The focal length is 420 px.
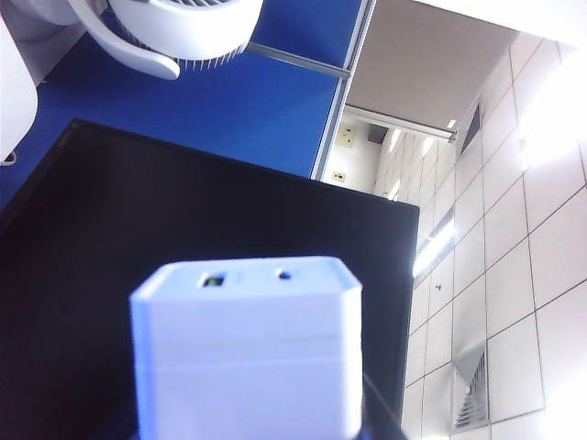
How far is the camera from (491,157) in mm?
3921

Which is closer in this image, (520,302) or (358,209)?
(358,209)

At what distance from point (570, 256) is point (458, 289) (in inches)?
49.02

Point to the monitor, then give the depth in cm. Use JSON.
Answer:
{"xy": [184, 230], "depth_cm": 36.5}

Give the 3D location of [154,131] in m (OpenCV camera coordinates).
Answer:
(-0.202, -0.122, 0.587)

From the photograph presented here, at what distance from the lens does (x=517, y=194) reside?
10.819 ft

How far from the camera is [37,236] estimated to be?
0.350 metres

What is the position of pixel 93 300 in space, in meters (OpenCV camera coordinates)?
(-0.160, 0.063, 0.326)

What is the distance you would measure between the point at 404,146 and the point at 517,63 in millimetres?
1541

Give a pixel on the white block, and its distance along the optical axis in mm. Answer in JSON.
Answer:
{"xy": [246, 348], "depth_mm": 86}

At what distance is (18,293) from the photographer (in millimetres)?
323

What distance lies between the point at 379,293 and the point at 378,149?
5016 millimetres

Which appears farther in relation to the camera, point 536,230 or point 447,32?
point 536,230

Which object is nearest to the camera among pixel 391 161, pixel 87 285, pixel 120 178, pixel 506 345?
pixel 87 285

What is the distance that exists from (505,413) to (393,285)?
9.110 ft

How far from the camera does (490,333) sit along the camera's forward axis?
303.1 cm

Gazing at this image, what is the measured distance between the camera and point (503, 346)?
283.9cm

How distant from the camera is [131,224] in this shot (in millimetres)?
364

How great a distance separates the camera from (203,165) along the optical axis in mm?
404
